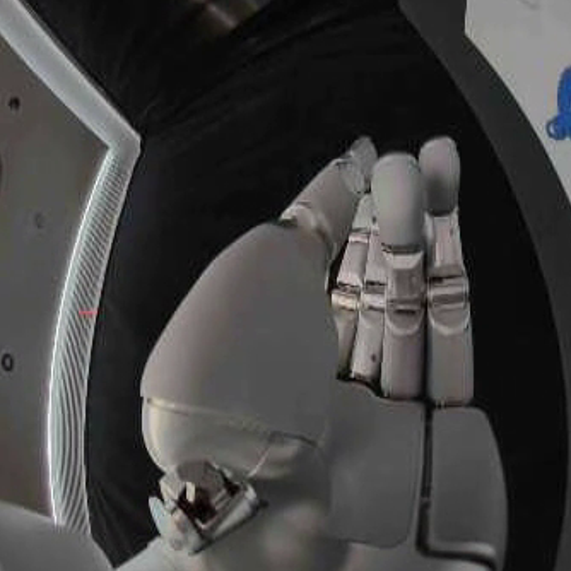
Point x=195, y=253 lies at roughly 85.1 cm from the camera.
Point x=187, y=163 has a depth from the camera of 101.7 cm.
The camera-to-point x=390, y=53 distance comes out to 63.2 cm.
